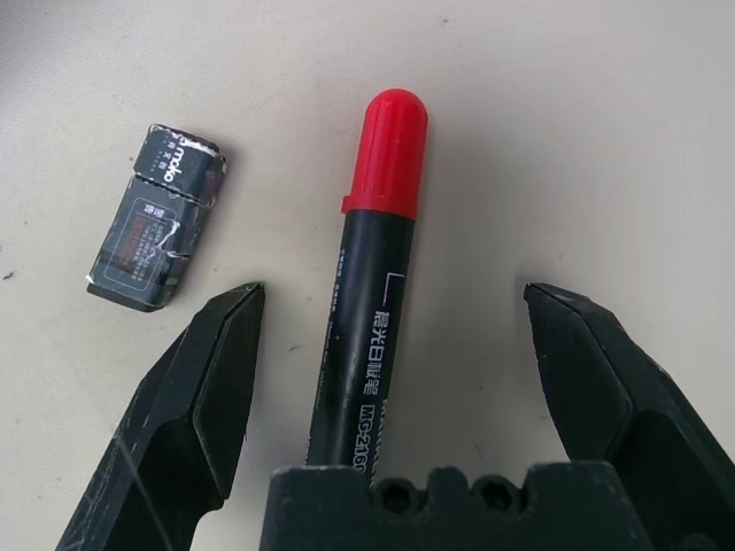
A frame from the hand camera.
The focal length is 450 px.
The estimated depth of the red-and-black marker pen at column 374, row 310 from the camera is 108 mm.
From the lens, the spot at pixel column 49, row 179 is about 113 mm away.
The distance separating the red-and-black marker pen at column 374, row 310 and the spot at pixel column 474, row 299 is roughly 37 mm.
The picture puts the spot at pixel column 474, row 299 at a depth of 130 mm.
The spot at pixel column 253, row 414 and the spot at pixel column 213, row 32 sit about 103 mm from each other.
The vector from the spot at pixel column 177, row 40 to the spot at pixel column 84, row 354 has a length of 85 mm.
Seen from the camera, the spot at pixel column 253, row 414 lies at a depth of 122 mm.
